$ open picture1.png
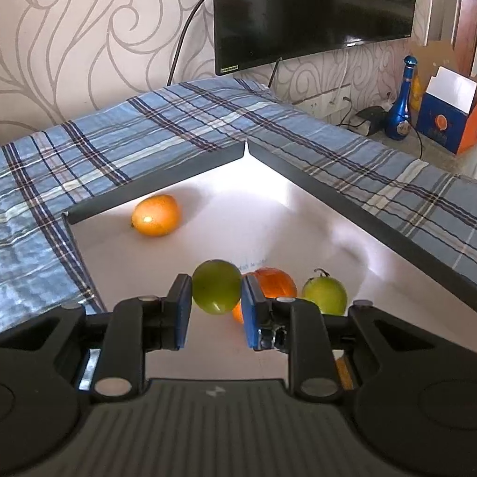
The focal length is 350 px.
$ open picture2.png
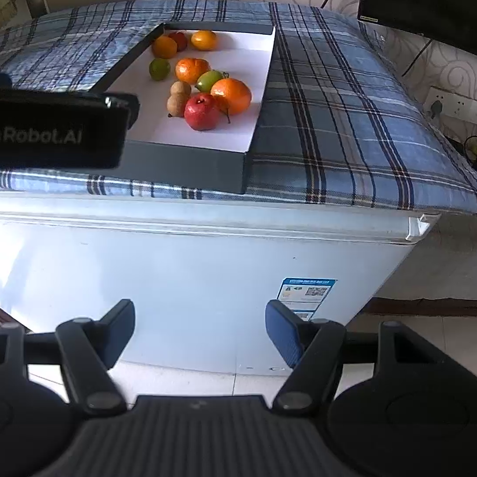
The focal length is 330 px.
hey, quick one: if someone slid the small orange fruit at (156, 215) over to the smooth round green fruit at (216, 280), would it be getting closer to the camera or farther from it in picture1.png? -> closer
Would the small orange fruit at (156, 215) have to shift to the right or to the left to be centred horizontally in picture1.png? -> right
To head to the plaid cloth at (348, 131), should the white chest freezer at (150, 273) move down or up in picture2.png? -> up
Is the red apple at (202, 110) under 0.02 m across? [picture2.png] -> Nope
